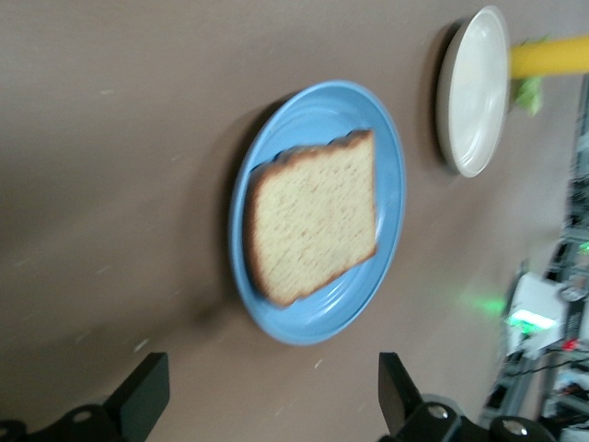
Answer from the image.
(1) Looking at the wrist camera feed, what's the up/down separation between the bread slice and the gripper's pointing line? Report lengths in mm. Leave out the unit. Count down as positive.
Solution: -55
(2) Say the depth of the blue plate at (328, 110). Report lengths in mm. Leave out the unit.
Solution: 270
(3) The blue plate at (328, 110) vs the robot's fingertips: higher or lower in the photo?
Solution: higher
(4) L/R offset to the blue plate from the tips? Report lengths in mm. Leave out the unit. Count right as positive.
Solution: 33
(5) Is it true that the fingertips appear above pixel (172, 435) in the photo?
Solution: yes
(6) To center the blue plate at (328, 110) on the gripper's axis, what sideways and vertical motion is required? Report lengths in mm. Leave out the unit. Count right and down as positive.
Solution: 33, -140
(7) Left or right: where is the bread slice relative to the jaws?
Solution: right
